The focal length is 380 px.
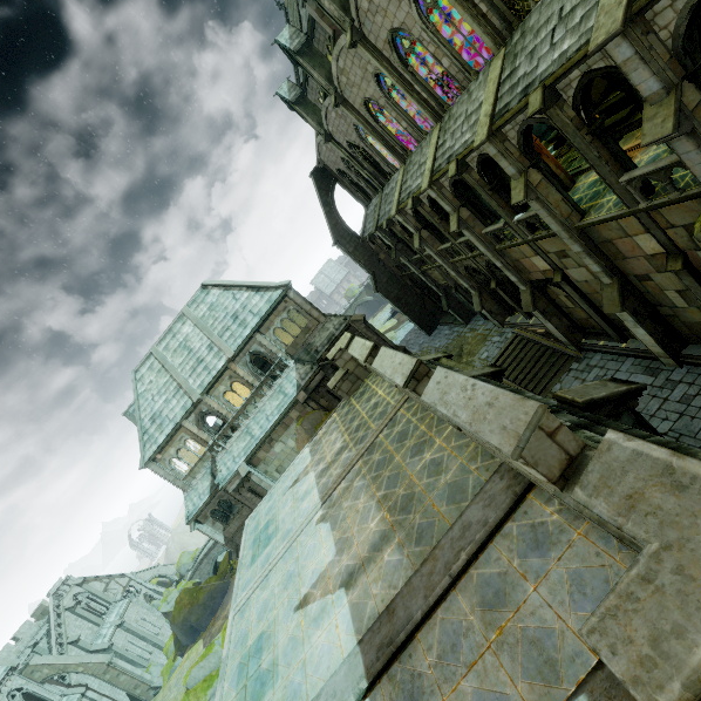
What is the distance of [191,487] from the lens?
30.3 metres

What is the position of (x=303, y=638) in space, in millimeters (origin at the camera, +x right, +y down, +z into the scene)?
(-1010, 5991, 7640)

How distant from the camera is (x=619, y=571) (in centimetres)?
421

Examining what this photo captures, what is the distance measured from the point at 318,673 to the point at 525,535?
460 centimetres

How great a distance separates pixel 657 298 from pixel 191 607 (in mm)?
45469

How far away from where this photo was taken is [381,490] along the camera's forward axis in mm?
8986

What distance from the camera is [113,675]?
34.5 m

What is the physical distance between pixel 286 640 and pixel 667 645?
27.0 ft

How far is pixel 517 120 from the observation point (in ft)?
47.3

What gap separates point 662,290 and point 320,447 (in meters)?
15.8

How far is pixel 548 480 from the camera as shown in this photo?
4.15 meters

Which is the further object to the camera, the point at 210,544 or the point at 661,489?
the point at 210,544

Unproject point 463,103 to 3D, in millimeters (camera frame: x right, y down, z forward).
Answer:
(5296, -11653, 18187)

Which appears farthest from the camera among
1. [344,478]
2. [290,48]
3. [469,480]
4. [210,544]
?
[210,544]

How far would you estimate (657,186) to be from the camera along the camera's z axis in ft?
44.2

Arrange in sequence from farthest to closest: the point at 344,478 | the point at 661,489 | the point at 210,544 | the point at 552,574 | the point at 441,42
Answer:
1. the point at 210,544
2. the point at 441,42
3. the point at 344,478
4. the point at 552,574
5. the point at 661,489

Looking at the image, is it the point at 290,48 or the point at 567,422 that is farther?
the point at 290,48

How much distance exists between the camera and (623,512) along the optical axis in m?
2.76

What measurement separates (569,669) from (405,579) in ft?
9.59

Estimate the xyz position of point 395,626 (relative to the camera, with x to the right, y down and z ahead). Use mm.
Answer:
(703, 4431, 5935)

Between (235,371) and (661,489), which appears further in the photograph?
(235,371)

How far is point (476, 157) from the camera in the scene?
1764 centimetres

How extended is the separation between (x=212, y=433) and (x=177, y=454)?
3298 mm
